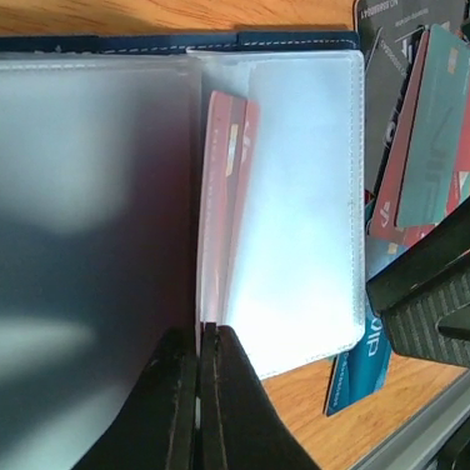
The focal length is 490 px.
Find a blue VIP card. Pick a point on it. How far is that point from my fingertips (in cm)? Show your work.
Where the fingertips would meet: at (198, 354), depth: about 9.5 cm
Blue VIP card: at (450, 56), depth: about 21.9 cm
Ahead = object depth - fingertip depth = 21.9 - 9.5 = 12.4 cm
Right of the fingertips: about 11.5 cm
Down from the fingertips: about -9.0 cm
Total distance = sqrt(ahead^2 + right^2 + down^2) = sqrt(12.4^2 + 11.5^2 + (-9.0)^2) = 19.2 cm
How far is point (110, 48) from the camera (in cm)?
10.0
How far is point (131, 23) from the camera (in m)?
0.103
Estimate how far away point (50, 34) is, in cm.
9.1
